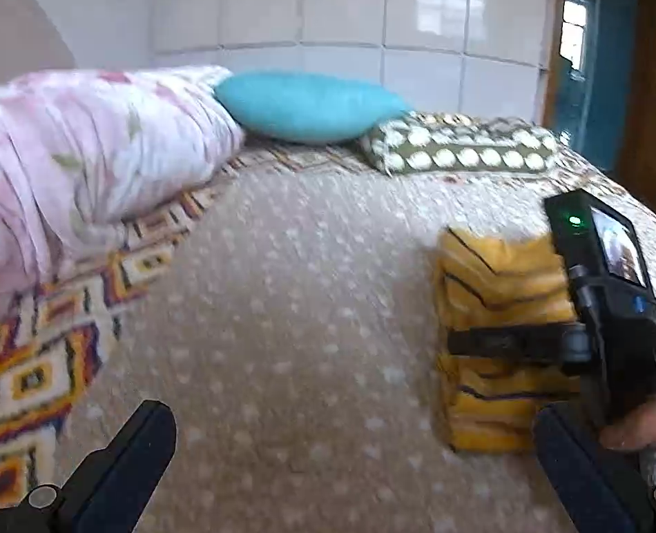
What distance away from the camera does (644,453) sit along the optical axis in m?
0.165

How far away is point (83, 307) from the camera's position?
1.416ft

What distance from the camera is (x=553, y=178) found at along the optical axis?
0.866 meters

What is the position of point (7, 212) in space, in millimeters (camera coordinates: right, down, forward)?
(-363, -63, 376)

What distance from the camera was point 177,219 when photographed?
0.657 metres

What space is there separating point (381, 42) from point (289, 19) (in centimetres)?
48.8

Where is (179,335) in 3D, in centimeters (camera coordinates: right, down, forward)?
(-14.4, 6.6, 39.0)

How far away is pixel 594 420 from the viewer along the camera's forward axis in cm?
19.8

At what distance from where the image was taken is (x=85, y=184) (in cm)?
46.0

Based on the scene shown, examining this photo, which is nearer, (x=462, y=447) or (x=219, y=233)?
(x=462, y=447)

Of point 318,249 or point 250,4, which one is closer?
point 318,249

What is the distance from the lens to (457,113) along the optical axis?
2129 mm

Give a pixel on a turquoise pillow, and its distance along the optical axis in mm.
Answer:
(306, 106), 822 mm

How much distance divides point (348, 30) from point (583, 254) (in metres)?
2.111

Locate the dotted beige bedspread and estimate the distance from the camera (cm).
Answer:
(289,370), 35.7 cm

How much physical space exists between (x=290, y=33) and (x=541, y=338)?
7.110ft

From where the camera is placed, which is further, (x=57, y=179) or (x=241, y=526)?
(x=57, y=179)

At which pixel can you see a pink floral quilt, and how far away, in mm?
(13,177), 374 mm

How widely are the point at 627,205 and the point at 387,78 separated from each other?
5.285 feet

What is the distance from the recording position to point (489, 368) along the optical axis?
0.998 ft
